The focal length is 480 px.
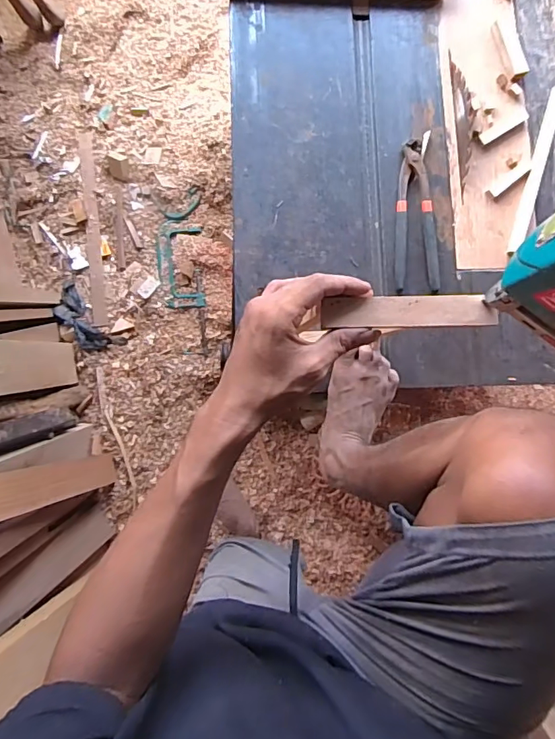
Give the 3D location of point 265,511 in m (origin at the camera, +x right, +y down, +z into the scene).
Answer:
(-0.032, 0.372, 1.343)

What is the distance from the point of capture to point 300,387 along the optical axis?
34.7 cm

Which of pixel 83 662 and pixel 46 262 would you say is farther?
pixel 46 262

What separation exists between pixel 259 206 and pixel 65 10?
1330 millimetres

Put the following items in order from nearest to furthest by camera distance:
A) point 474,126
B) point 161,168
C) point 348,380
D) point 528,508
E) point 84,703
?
point 528,508 → point 84,703 → point 348,380 → point 474,126 → point 161,168

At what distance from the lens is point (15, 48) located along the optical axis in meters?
1.410

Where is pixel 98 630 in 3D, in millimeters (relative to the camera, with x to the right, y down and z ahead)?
(-118, 170, 337)

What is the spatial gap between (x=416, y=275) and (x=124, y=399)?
0.890 meters

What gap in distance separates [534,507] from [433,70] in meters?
0.695

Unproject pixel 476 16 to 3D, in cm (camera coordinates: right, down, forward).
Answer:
(31.7, -56.2, 71.3)

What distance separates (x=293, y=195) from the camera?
676 millimetres

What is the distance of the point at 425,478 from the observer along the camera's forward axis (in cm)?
39.7

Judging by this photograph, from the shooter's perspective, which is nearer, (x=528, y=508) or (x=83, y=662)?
(x=528, y=508)

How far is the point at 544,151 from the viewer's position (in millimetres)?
717

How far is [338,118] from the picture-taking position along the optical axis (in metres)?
0.684

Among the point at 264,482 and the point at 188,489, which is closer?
the point at 188,489

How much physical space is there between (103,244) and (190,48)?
0.651 metres

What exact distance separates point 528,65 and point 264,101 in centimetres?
43.0

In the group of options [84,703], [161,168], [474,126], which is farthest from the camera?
[161,168]

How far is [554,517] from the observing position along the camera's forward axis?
280 mm

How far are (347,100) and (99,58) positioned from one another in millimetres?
1055

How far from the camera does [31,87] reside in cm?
136.1

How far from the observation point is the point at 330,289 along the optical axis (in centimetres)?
34.2
